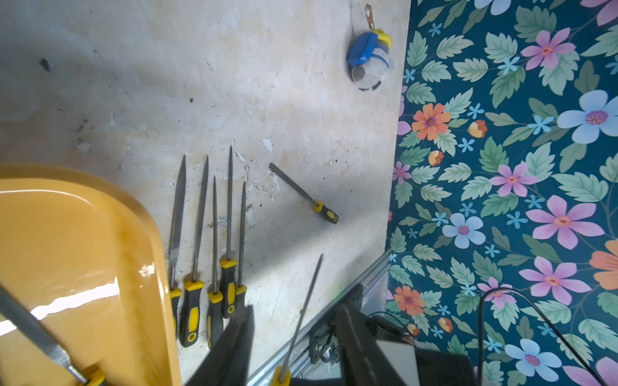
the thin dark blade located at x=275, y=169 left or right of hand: left
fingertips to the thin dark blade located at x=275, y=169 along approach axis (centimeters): 20.1
